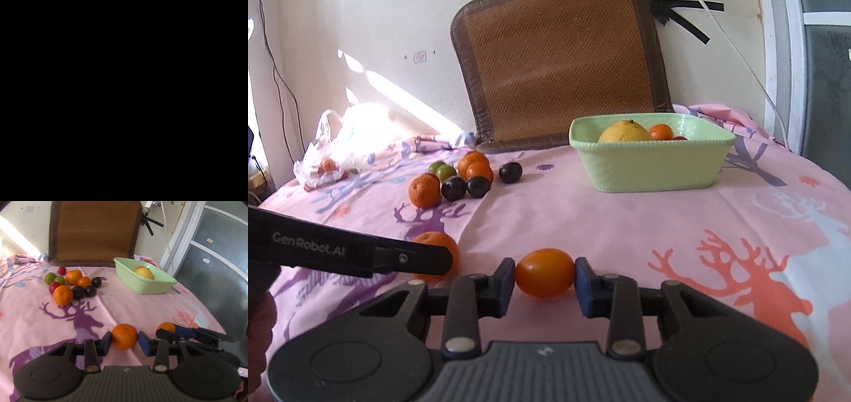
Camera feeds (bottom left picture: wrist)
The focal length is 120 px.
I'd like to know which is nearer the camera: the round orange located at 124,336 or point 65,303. round orange located at 124,336
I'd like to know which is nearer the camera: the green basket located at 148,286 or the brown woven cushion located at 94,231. green basket
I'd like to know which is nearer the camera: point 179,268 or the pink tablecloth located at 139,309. pink tablecloth located at 139,309
